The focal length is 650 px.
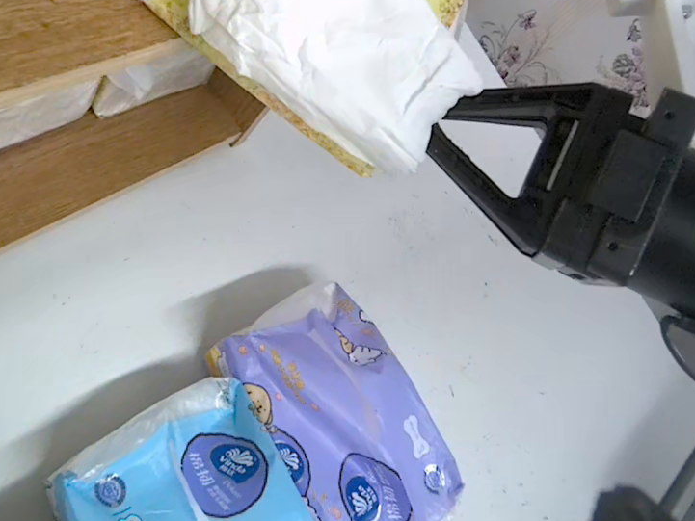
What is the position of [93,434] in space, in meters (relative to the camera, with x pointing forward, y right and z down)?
(0.348, -0.136, 0.084)

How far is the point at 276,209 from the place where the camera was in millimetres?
476

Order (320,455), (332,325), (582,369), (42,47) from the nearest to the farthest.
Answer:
(42,47) < (320,455) < (332,325) < (582,369)

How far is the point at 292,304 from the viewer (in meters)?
0.398

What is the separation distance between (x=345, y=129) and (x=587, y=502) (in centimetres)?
41.1

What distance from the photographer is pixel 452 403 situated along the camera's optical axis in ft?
1.670

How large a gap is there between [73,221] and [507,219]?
25.5 centimetres

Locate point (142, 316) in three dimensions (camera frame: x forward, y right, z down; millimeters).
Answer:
(385, -124, 29)

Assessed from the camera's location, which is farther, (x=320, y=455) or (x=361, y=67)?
(x=320, y=455)

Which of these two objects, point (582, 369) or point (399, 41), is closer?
point (399, 41)

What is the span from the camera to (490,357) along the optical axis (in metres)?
0.552

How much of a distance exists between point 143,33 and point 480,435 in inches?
15.00

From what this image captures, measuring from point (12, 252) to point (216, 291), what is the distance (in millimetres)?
126

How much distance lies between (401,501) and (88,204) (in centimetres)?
23.5

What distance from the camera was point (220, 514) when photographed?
1.053 ft

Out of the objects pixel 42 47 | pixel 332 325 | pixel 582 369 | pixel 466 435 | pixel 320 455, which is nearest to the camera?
pixel 42 47

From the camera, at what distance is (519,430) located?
54.0 cm

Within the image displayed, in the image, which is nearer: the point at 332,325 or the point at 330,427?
the point at 330,427

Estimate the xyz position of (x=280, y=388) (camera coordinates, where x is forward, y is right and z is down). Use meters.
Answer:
(0.368, -0.039, 0.063)

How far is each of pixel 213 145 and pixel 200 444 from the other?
190 mm

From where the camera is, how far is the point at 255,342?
0.362 meters

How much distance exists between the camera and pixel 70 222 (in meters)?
0.377

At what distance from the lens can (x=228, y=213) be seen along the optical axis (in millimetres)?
450
